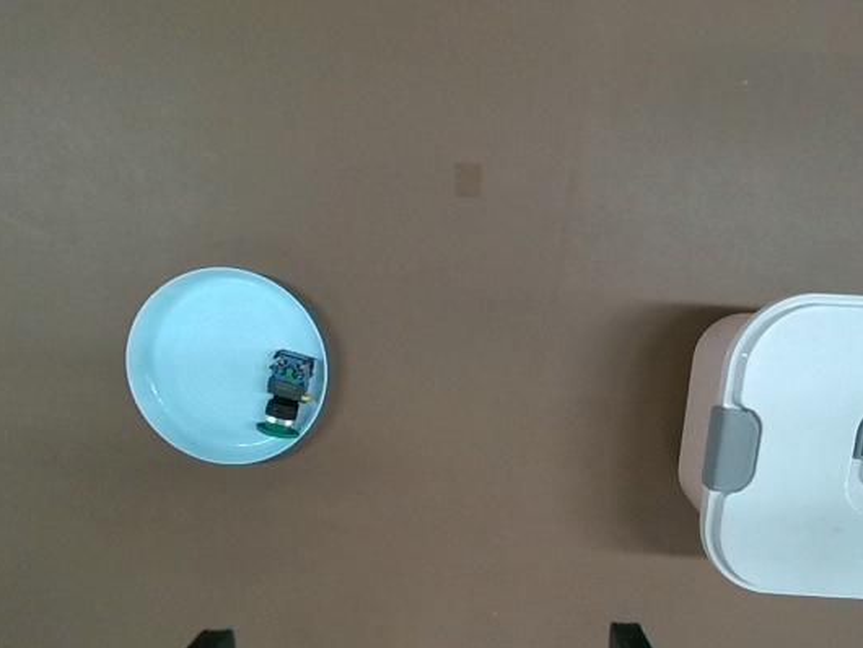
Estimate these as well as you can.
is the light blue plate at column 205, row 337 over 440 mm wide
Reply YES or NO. NO
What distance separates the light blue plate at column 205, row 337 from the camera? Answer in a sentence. From where the picture was taken, the light blue plate at column 205, row 337 is about 23.4 in away.
